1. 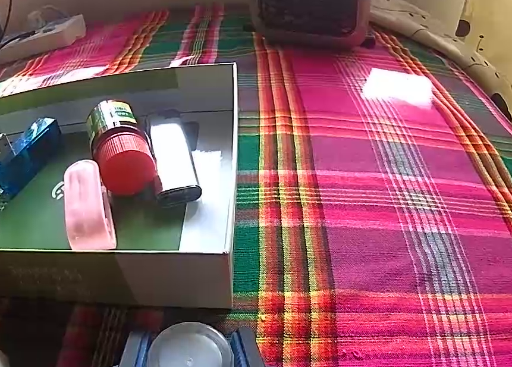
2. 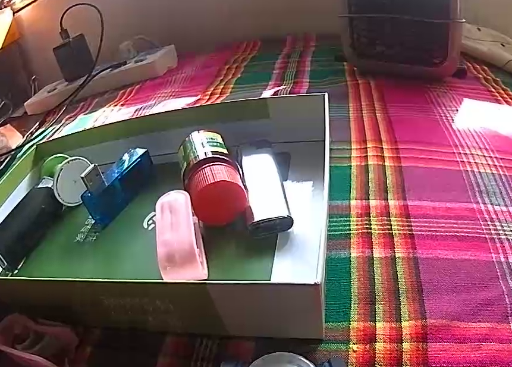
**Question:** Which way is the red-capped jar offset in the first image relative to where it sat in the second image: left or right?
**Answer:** left

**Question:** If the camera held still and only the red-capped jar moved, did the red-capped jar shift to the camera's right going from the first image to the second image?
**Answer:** yes

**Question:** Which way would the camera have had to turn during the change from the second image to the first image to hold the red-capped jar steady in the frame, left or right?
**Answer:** left

